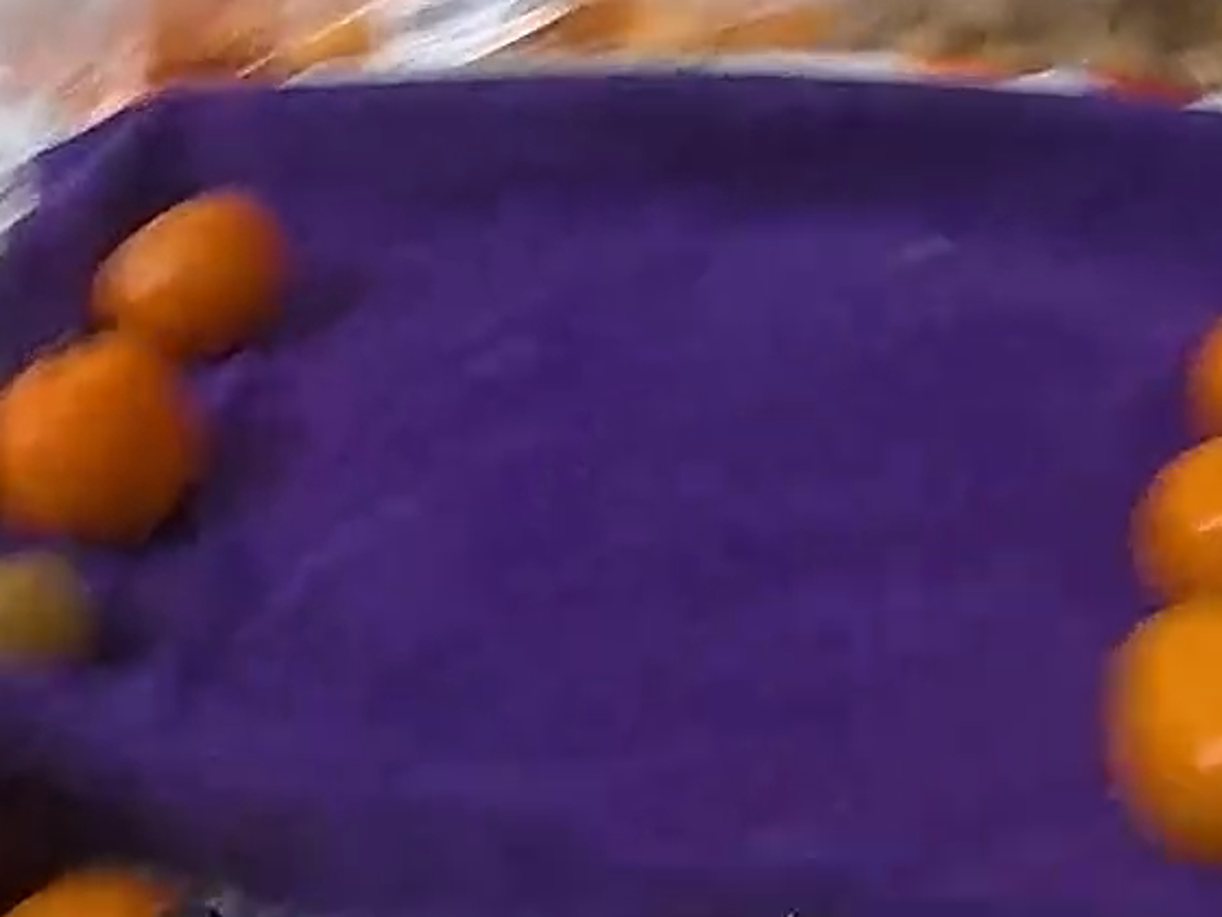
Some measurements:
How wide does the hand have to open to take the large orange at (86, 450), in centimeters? 4.4 cm
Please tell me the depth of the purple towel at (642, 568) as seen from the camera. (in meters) 0.226 m
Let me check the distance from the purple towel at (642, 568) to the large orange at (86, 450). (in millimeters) 105 mm
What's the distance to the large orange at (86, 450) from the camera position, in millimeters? 242 mm
